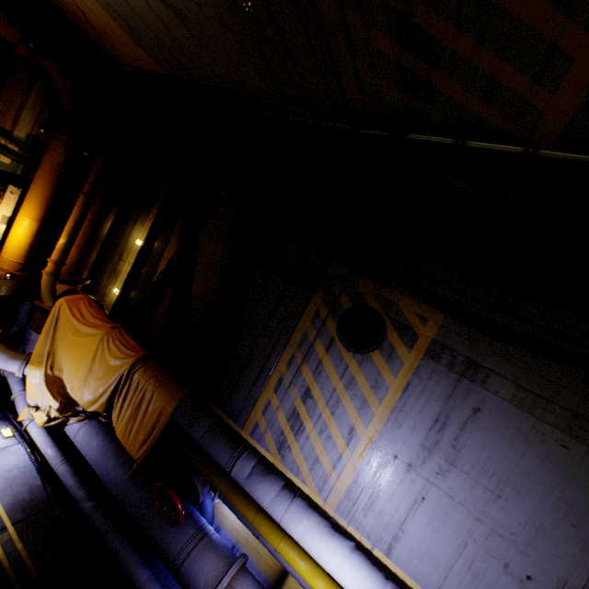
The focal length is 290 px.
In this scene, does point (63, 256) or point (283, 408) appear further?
point (63, 256)

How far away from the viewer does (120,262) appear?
7.67 metres

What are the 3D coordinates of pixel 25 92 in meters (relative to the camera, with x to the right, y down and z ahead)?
(-5.03, -3.77, 5.50)

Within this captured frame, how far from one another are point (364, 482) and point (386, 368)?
1.84 metres

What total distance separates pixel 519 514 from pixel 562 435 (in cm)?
120

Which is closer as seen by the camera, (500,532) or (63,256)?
(500,532)

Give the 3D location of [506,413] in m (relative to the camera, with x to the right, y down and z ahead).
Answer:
(2.96, 1.66, 4.11)

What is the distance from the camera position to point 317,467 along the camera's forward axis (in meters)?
5.02

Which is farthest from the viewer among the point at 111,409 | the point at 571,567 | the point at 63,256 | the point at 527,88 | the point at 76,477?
the point at 63,256

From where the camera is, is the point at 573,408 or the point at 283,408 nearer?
the point at 573,408

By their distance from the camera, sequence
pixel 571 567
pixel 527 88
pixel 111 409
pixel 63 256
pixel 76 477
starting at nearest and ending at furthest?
pixel 527 88 < pixel 571 567 < pixel 76 477 < pixel 111 409 < pixel 63 256

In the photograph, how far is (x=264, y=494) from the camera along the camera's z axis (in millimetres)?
4051

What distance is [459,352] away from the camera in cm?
443

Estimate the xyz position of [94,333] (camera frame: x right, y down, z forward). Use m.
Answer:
(-3.91, 0.76, 5.75)

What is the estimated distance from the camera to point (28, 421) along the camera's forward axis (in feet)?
18.2

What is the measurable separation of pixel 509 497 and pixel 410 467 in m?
1.24

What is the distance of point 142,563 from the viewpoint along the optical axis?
4.30 metres

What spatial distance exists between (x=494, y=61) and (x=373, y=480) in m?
5.29

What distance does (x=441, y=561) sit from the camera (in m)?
4.18

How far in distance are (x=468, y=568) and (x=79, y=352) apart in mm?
7322

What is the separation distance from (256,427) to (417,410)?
2.90m

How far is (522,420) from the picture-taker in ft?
13.2

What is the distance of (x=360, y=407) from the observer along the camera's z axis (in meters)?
4.88
